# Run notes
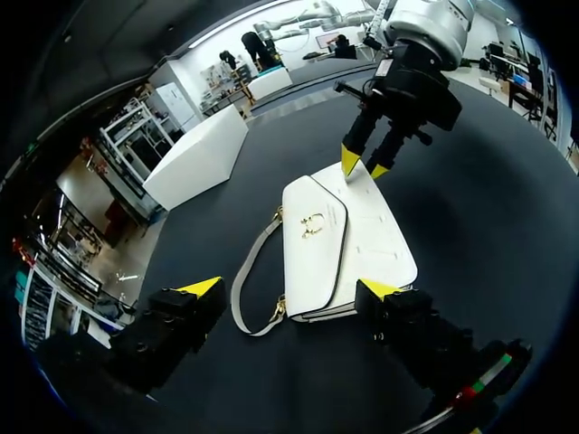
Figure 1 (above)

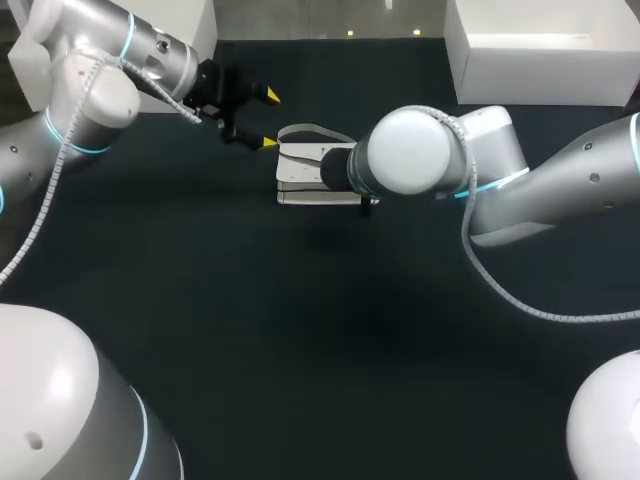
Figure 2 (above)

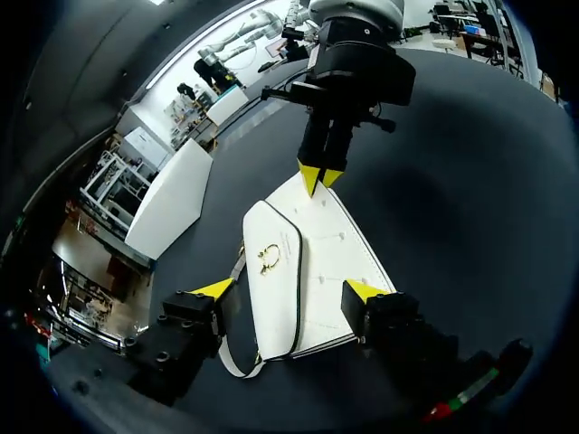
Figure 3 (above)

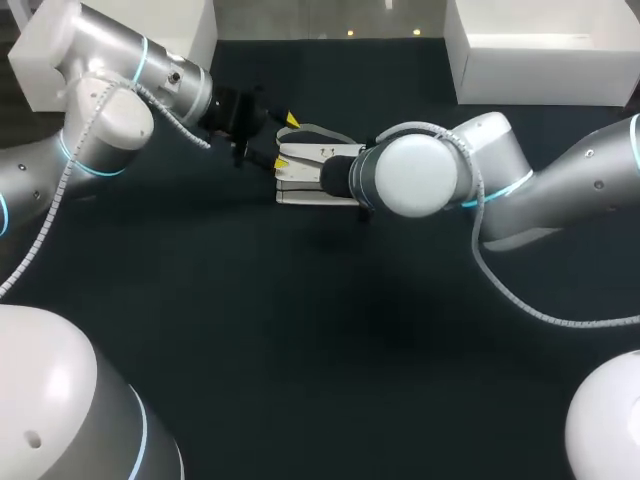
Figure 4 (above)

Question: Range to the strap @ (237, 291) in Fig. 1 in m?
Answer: 0.275m

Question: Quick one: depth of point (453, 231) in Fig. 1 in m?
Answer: 0.190m

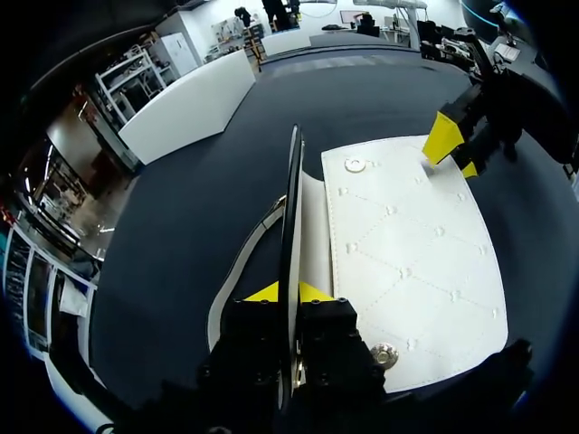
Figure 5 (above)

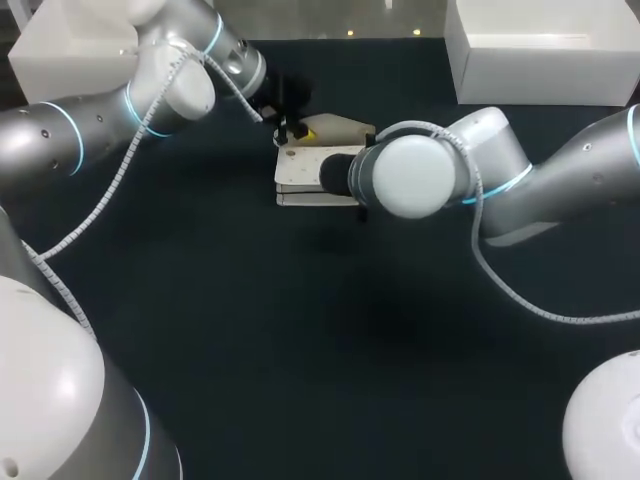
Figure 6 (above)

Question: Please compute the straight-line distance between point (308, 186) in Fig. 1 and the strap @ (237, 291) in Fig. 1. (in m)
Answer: 0.194m

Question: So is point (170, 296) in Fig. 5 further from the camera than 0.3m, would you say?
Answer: no

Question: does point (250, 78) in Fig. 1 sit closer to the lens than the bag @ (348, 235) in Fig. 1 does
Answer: no

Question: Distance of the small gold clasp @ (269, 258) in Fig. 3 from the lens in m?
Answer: 0.203m

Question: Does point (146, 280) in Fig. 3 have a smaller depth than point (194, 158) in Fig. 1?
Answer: no

